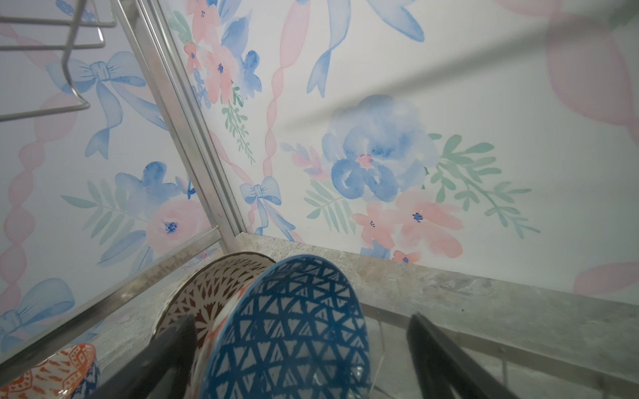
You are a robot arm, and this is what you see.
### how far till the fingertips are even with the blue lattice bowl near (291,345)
0.036 m

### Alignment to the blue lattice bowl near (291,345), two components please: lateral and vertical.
left by 0.006 m; down by 0.069 m

